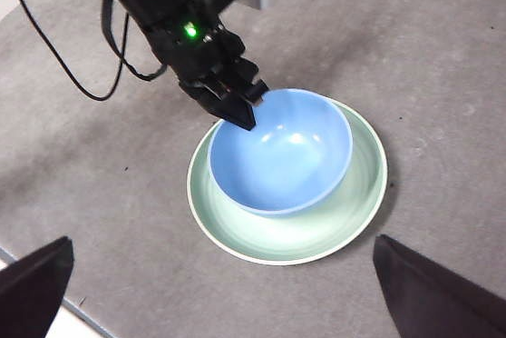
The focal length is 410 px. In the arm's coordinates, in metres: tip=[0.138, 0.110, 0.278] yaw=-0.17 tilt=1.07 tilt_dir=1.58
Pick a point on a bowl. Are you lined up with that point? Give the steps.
Bowl: pixel (280, 152)
Spot straight below the gripper: below the image
Gap right in the image ≈ -0.011 m
Gap up in the image ≈ 0.220 m
Image right, in the arm's axes = (cos(yaw), sin(yaw)) = (cos(-0.17), sin(-0.17)) = (0.986, -0.169)
Image up, in the arm's axes = (-sin(yaw), cos(yaw)) = (0.169, 0.986)
Move = gap right × image right + gap up × image up = -0.011 × (0.986, -0.169) + 0.220 × (0.169, 0.986) = (0.026, 0.219) m
New position = tip + move = (0.138, 0.110) + (0.026, 0.219) = (0.164, 0.329) m
Distance to move = √(0.026² + 0.219²) = 0.221 m
Lined up (within 0.02 m)? 0.221 ≥ 0.02, so no
